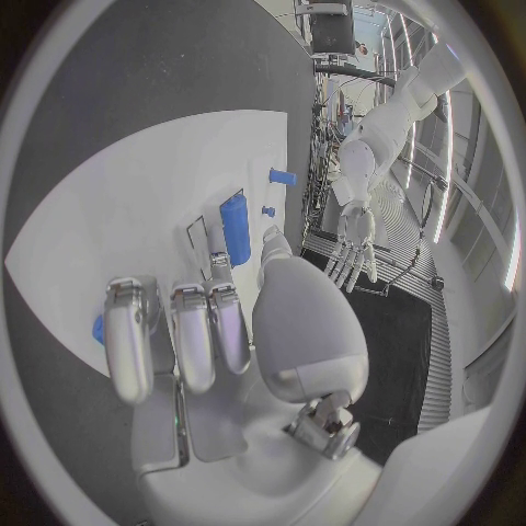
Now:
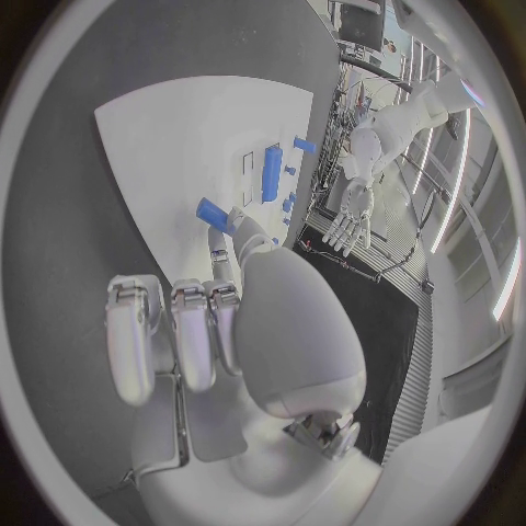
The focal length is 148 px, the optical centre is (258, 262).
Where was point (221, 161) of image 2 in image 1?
[158, 245]
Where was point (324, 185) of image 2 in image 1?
[317, 206]
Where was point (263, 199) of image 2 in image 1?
[233, 264]
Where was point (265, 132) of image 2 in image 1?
[222, 179]
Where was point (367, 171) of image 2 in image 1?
[363, 190]
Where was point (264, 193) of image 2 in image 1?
[232, 256]
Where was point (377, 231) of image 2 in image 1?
[380, 244]
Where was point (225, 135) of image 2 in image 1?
[154, 210]
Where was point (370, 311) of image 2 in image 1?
[382, 324]
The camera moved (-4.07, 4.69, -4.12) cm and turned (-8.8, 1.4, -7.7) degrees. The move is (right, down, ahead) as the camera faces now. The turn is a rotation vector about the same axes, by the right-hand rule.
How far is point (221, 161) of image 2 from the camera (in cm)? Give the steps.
In image 1: (158, 245)
Lens distortion: too large to triangulate
Depth by eye ~ 13.7 cm
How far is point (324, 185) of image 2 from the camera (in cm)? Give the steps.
In image 1: (317, 206)
Lens distortion: too large to triangulate
Depth by eye ~ 79.3 cm
